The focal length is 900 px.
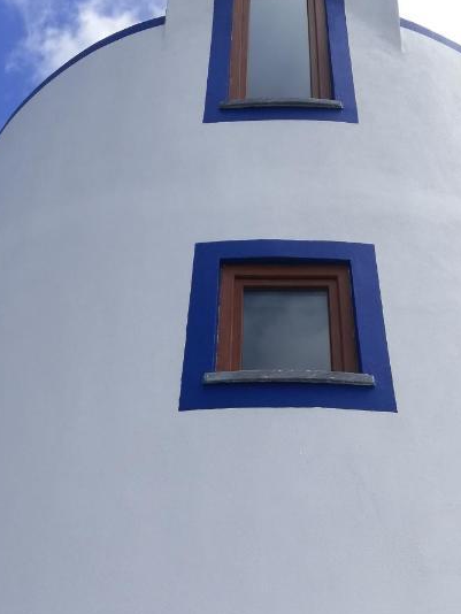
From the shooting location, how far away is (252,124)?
7.38 metres

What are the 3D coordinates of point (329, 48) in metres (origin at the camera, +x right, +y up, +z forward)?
(0.90, 2.33, 8.35)

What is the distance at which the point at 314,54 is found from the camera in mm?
8416

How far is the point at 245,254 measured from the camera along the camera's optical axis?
635 centimetres

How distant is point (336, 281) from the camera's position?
6.35 m

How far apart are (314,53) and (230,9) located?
3.16ft

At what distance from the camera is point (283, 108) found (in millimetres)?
7513

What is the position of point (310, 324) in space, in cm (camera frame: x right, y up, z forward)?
(56, -12, 621)

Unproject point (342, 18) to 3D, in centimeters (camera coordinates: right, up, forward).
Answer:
(105, 270, 867)

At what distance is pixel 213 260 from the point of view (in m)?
6.31

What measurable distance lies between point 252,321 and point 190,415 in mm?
1106

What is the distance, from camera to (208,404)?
539cm

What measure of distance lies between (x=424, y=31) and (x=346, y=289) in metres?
3.94

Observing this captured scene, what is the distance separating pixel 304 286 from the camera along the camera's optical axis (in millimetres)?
6375

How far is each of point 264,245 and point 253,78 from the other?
2422 mm

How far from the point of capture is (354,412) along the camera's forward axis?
5325 millimetres
